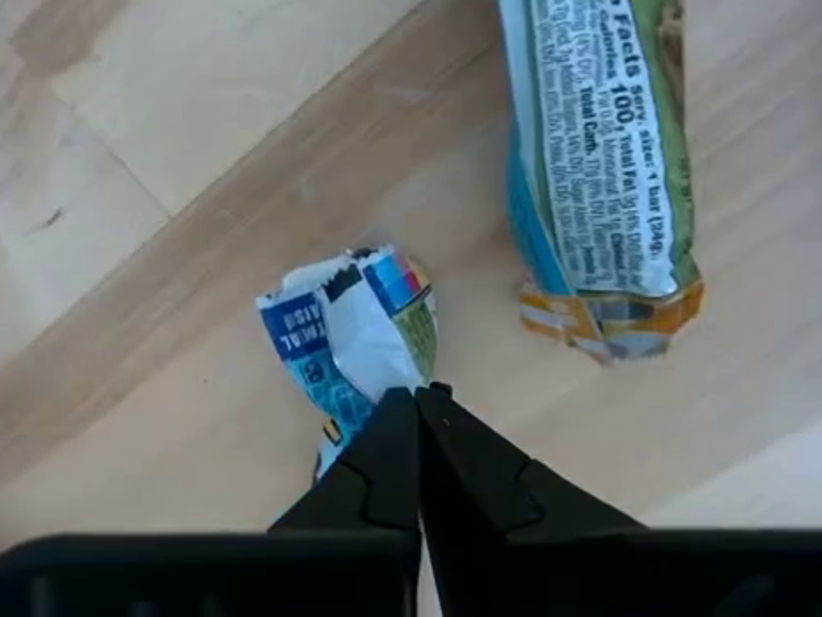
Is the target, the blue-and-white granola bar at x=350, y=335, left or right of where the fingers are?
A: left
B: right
A
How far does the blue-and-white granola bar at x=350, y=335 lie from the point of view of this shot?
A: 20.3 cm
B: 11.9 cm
B
